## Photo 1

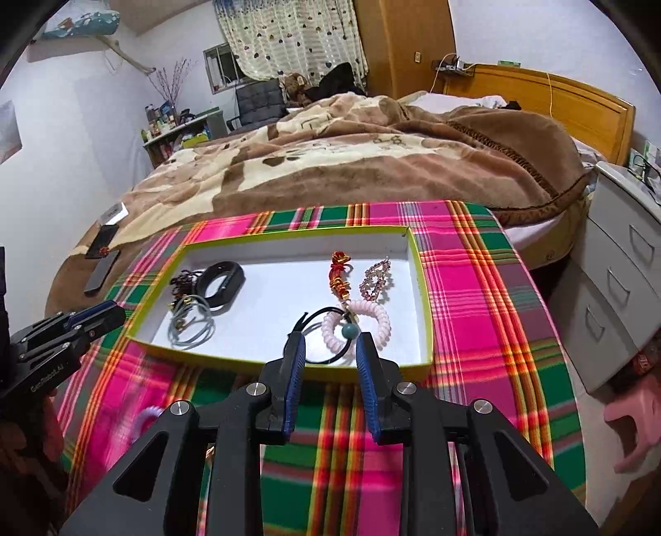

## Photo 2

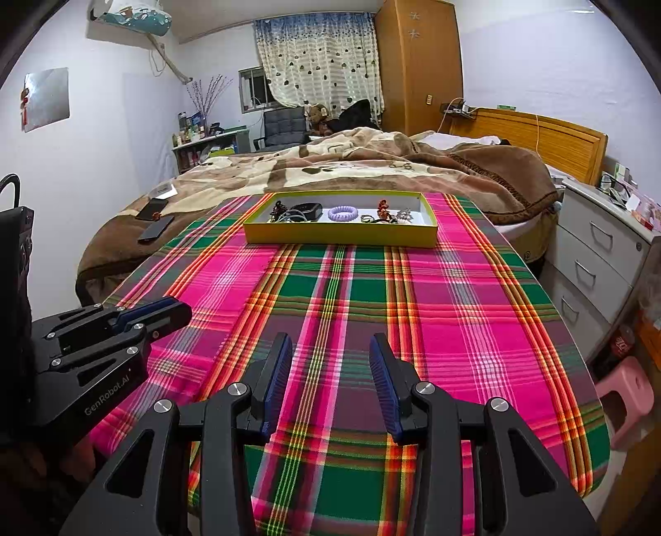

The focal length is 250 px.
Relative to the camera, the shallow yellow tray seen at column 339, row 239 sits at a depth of 0.3 m.
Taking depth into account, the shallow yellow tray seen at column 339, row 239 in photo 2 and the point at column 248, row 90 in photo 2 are 2.9 m apart.
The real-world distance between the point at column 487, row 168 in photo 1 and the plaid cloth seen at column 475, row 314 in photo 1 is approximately 0.6 m.
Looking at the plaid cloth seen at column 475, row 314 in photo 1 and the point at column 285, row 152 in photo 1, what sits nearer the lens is the plaid cloth seen at column 475, row 314 in photo 1.
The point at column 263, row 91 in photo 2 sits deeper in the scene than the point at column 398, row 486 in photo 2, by 2.1 m.
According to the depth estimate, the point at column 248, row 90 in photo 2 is 2.2 m from the camera.
